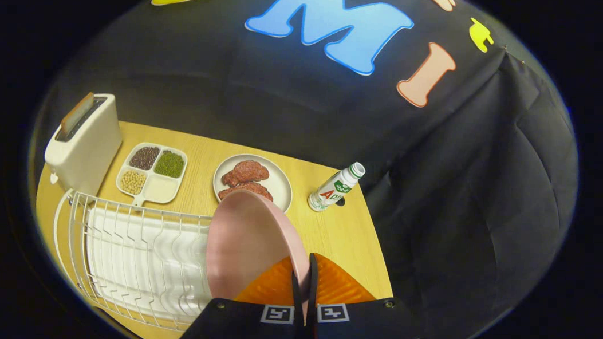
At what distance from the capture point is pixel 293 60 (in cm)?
39.4

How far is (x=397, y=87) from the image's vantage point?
18.96 inches

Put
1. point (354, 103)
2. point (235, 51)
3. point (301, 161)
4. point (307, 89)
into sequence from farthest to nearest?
point (301, 161) > point (354, 103) > point (307, 89) > point (235, 51)

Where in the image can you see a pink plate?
[246, 243]

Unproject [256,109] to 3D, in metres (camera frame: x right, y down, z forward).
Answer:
(-0.128, -0.198, 0.499)

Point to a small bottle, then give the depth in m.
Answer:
[335,188], 0.452 m

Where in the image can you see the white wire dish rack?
(134,255)

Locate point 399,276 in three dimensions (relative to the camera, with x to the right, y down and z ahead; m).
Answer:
(0.475, 0.584, 0.674)

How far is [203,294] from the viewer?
0.235 meters

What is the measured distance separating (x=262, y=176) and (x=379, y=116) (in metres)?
0.443

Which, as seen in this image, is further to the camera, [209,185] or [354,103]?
[354,103]

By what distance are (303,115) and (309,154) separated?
0.190m

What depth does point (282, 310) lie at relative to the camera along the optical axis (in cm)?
6.0

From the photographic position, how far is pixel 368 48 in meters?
0.367

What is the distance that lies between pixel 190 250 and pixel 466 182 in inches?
37.16

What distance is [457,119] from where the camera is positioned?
1.917 ft

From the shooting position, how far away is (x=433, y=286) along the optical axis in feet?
1.642

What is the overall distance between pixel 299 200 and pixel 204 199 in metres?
0.263

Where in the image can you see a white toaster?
(84, 140)

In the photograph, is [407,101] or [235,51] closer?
[235,51]

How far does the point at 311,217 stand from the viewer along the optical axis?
50.9 cm
